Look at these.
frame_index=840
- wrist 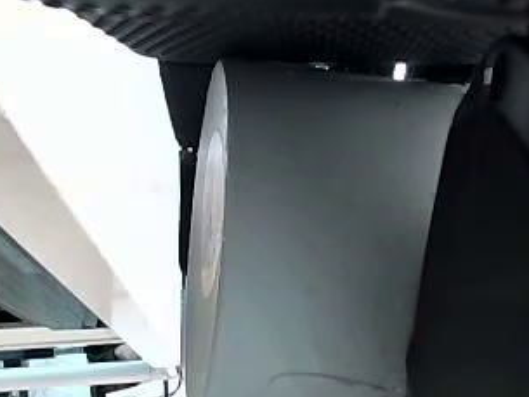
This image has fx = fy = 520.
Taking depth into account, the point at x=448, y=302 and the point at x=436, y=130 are 0.03m apart.
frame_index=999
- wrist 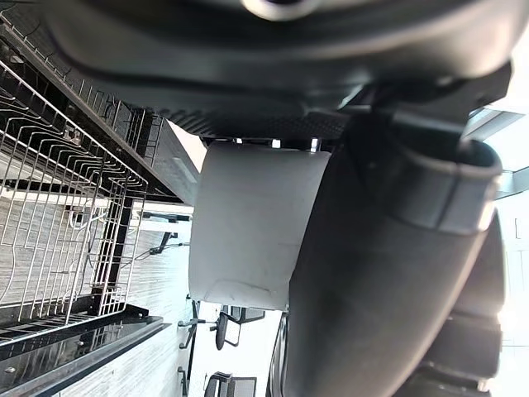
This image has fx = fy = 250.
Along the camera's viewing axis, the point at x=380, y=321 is 0.05m out.
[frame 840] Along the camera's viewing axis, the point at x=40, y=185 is 0.23m out.
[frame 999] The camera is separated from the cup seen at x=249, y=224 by 0.08m.
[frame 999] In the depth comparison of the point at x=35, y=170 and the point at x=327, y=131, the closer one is the point at x=327, y=131.
